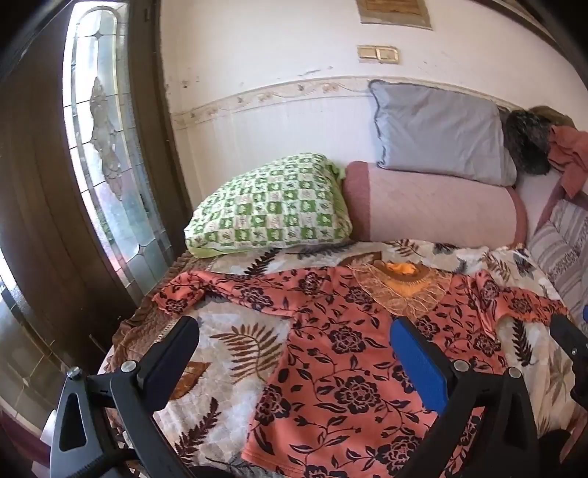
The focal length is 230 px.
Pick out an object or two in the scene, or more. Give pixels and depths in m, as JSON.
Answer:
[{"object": "leaf-print bedspread", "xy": [228, 331], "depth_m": 0.459}]

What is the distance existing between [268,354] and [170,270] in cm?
45.7

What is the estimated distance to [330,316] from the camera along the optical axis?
0.463 m

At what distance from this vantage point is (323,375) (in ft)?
1.125

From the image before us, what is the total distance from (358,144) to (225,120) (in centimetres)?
65.6

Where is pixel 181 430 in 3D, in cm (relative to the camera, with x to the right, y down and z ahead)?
(-19.1, 30.4, 26.2)

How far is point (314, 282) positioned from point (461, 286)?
398mm

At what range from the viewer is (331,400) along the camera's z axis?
300 millimetres

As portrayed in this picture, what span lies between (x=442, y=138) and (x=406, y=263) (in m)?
0.522

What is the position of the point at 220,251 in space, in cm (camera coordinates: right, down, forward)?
(-22.7, -0.5, 68.1)

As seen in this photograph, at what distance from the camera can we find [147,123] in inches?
31.20

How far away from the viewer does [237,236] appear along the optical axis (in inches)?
25.44

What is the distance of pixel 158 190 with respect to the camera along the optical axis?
3.147 feet

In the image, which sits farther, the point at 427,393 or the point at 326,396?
the point at 326,396

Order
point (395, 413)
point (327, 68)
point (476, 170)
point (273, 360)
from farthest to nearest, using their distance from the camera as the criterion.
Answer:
1. point (327, 68)
2. point (476, 170)
3. point (273, 360)
4. point (395, 413)

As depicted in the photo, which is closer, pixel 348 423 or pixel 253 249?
pixel 348 423

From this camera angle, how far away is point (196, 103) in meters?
0.927

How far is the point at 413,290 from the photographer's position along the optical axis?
19.56 inches
